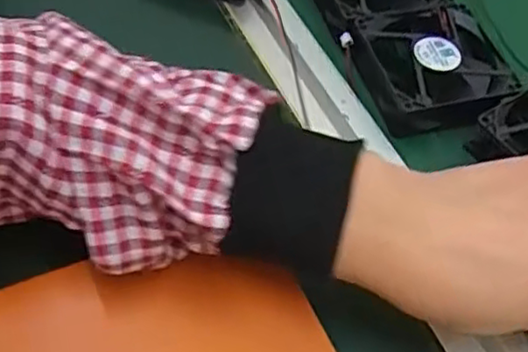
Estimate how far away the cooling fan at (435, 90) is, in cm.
41.8
